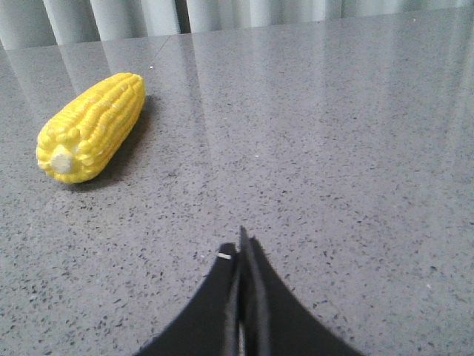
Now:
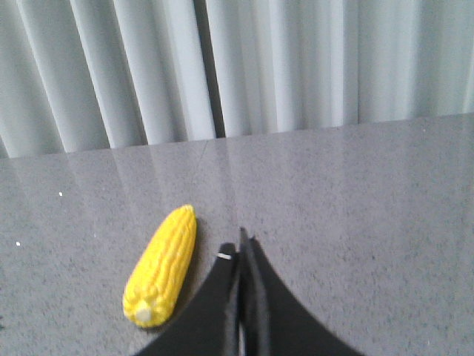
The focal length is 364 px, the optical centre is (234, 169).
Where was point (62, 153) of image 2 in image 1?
[2, 50]
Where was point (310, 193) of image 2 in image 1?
[284, 72]
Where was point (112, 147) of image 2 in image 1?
[59, 43]
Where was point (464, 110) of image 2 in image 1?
[458, 4]
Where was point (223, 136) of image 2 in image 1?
[188, 32]
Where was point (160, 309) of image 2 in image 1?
[84, 157]
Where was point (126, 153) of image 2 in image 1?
[74, 47]
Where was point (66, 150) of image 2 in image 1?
[5, 48]
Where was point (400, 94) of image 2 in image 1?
out of view
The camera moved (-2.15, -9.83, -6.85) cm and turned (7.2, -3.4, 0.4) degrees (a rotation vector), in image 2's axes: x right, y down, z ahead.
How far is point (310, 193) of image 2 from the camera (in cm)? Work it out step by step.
Match in image 1: (284, 72)
Lens distortion: small
Without the rotation = (284, 72) rotated by (-7.2, 3.4, -0.4) degrees = (304, 119)
Parallax in y = 119 - 193 = -74 px
Pixels from centre = 119 - 169 = -50 px
Depth = (focal length · move down - pixels from centre · move ahead) / parallax = (364 · (-9.83) - (-50) · (-6.85)) / (-74) = (-3578.12 - 342.5) / (-74) = -3920.62 / (-74) = 53.0 cm
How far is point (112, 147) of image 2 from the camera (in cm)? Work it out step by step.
Match in image 1: (59, 43)
Lens distortion: small
Without the rotation = (59, 43) rotated by (-7.2, 3.4, -0.4) degrees = (90, 96)
Parallax in y = 96 - 147 = -51 px
Pixels from centre = 96 - 169 = -73 px
Depth = (focal length · move down - pixels from centre · move ahead) / parallax = (364 · (-9.83) - (-73) · (-6.85)) / (-51) = (-3578.12 - 500.05) / (-51) = -4078.17 / (-51) = 80.0 cm
